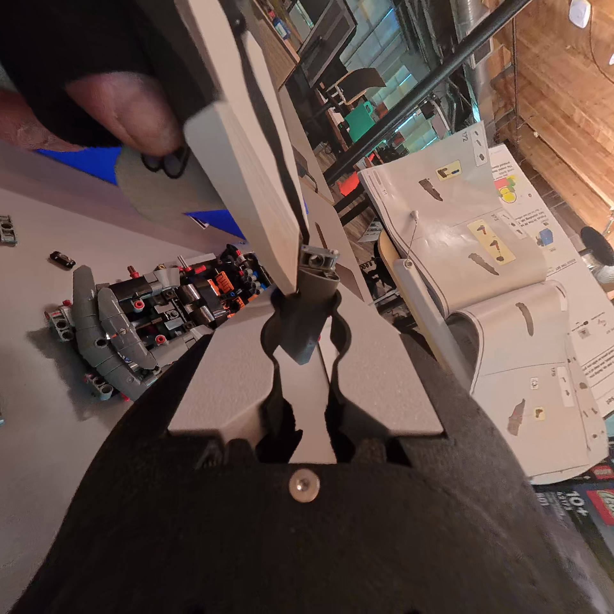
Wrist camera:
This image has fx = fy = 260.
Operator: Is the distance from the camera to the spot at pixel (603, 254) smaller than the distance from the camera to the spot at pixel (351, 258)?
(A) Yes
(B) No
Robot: (B)
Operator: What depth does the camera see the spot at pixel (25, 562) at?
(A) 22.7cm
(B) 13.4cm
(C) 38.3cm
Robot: (B)
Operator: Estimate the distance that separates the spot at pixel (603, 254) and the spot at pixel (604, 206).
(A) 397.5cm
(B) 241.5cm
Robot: (A)
